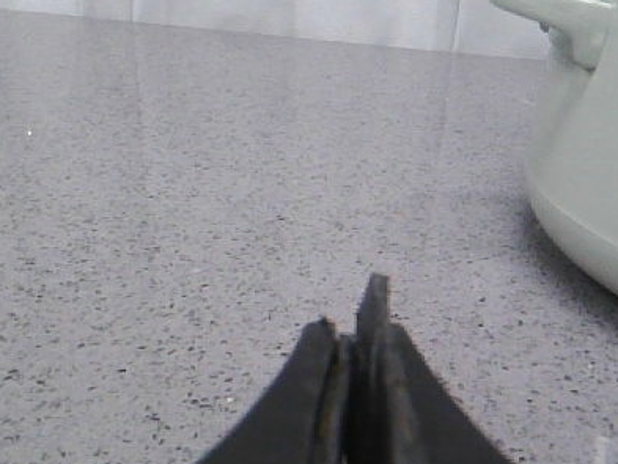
At what distance from the camera does the small side handle at pixel <549, 7> appear? No need to be exact.

0.28 metres

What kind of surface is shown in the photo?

It is a grey speckled surface that looks like a stone worktop.

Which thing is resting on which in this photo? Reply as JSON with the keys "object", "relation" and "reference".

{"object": "pale rounded container", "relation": "on", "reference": "speckled worktop"}

At what distance from the camera does the spot at pixel <604, 291> appear? No need to be exact.

0.33 metres

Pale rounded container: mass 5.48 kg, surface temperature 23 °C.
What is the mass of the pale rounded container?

5.48 kg

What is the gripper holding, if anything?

Nothing

